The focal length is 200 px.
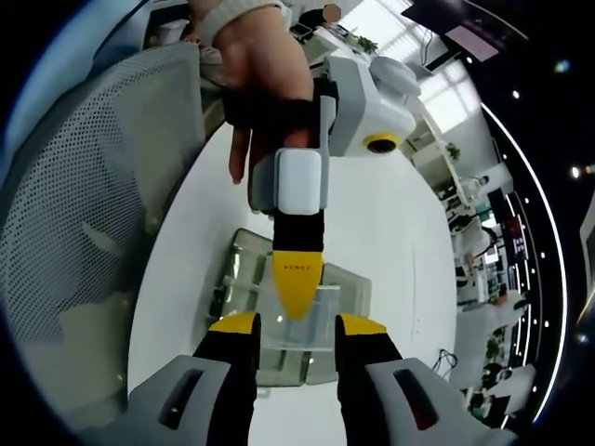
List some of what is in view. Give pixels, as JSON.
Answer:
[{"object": "divider", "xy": [321, 321]}, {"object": "grey mesh chair", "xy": [83, 185]}]

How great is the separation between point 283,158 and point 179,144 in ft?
0.67

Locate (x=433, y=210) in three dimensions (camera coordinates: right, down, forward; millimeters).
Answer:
(654, -80, 785)

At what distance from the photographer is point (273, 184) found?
95 mm

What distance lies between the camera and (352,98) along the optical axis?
3.51 inches

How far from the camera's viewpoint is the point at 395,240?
17.85 inches

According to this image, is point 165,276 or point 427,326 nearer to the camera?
point 165,276

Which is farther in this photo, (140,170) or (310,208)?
(140,170)

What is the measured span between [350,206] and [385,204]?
6.18 inches

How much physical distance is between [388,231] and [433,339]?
1.448 feet

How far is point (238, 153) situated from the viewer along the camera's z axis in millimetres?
141

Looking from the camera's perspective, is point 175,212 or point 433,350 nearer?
point 175,212

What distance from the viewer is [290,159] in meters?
0.09

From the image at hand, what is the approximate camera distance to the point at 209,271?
0.20 m

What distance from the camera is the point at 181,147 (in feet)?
0.69

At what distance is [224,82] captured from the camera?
0.10 meters

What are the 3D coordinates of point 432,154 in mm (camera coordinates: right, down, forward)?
(2447, -1318, 2785)

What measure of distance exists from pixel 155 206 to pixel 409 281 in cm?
55.6
